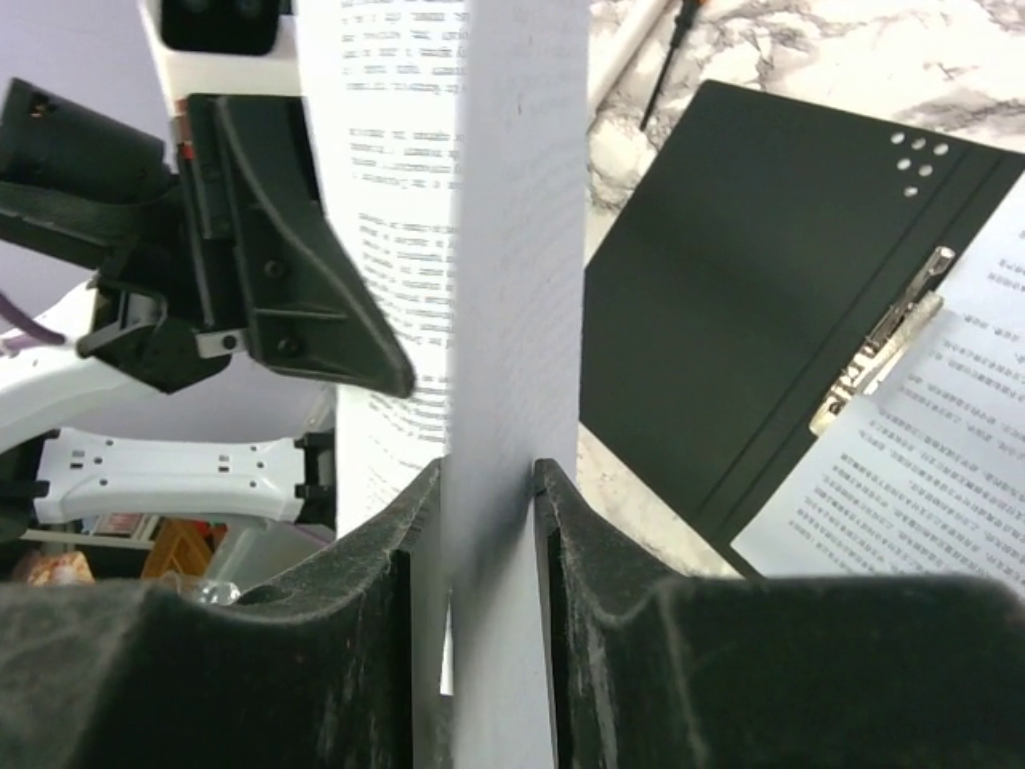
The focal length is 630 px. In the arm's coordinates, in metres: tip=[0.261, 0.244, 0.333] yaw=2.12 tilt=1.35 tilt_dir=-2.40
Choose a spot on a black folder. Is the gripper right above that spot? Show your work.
Black folder: at (785, 220)
Going straight down, the gripper lands at: (515, 477)
Offset right in the picture ≈ -0.003 m
Offset up in the picture ≈ 0.255 m
Picture right, in the arm's axes = (cos(yaw), sin(yaw)) = (cos(2.12), sin(2.12)) = (-0.522, 0.853)
Picture up, in the arm's axes = (-sin(yaw), cos(yaw)) = (-0.853, -0.522)
Move = offset right · picture right + offset up · picture up = -0.003 · (-0.522, 0.853) + 0.255 · (-0.853, -0.522) = (-0.216, -0.136) m
New position = tip + move = (0.261, 0.244) + (-0.216, -0.136) = (0.045, 0.108) m
Length of the move = √((-0.216)² + (-0.136)²) = 0.255 m
Lined up (within 0.02 m)? 0.255 ≥ 0.02, so no
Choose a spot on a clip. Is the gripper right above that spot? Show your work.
Clip: at (916, 308)
Going straight down, the gripper lands at: (515, 477)
Offset right in the picture ≈ 0.061 m
Offset up in the picture ≈ 0.144 m
Picture right, in the arm's axes = (cos(yaw), sin(yaw)) = (cos(2.12), sin(2.12)) = (-0.522, 0.853)
Picture up, in the arm's axes = (-sin(yaw), cos(yaw)) = (-0.853, -0.522)
Move = offset right · picture right + offset up · picture up = 0.061 · (-0.522, 0.853) + 0.144 · (-0.853, -0.522) = (-0.155, -0.023) m
New position = tip + move = (0.261, 0.244) + (-0.155, -0.023) = (0.106, 0.221) m
Length of the move = √((-0.155)² + (-0.023)²) = 0.157 m
Lined up (within 0.02 m)? 0.157 ≥ 0.02, so no
